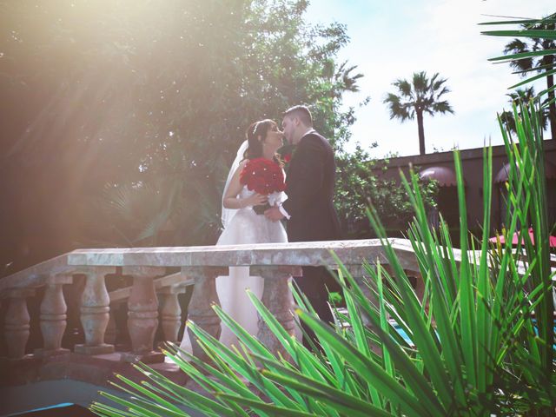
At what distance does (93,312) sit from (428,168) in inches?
801

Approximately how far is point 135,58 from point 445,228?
1201 centimetres

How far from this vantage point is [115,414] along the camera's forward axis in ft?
2.34

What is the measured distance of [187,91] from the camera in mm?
12508

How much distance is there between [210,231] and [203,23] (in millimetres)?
4342

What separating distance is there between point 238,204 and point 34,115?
7.51 m

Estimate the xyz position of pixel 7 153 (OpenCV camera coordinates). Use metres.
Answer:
(-4.87, -0.99, 10.57)

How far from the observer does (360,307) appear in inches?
19.5

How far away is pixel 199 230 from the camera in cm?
1225

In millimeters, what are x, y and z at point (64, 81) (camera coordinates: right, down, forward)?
(-3951, -2358, 10883)

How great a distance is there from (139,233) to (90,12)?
4214 millimetres

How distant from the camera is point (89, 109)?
1170cm

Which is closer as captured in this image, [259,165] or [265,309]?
[265,309]

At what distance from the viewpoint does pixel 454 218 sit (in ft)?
71.7

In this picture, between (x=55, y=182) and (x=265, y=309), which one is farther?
(x=55, y=182)

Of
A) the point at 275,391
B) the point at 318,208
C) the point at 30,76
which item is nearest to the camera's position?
the point at 275,391

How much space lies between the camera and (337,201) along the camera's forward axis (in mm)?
15648

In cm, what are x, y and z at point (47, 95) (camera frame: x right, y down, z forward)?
(-434, -212, 1105)

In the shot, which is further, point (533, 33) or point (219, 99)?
point (219, 99)

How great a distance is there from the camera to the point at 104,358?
412 centimetres

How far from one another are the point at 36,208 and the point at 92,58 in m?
2.99

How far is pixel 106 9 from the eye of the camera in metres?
10.9

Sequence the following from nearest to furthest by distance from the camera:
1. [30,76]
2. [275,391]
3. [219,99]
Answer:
[275,391]
[30,76]
[219,99]
